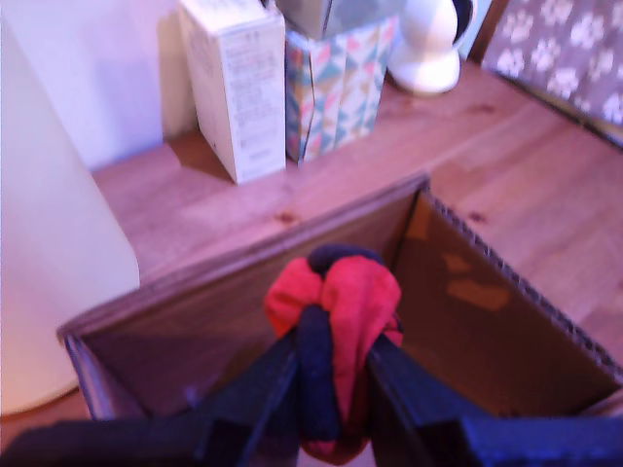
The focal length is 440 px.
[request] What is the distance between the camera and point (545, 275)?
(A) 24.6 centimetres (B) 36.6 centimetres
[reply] (B) 36.6 centimetres
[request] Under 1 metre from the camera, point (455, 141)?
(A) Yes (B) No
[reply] (A) Yes
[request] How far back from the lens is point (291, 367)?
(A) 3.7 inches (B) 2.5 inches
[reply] (A) 3.7 inches
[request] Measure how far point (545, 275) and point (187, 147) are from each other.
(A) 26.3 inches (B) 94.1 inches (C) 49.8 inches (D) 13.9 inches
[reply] (D) 13.9 inches
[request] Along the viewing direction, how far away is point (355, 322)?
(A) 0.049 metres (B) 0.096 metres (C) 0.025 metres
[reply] (B) 0.096 metres
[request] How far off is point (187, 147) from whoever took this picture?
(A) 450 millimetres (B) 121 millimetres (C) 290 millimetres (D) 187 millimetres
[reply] (A) 450 millimetres
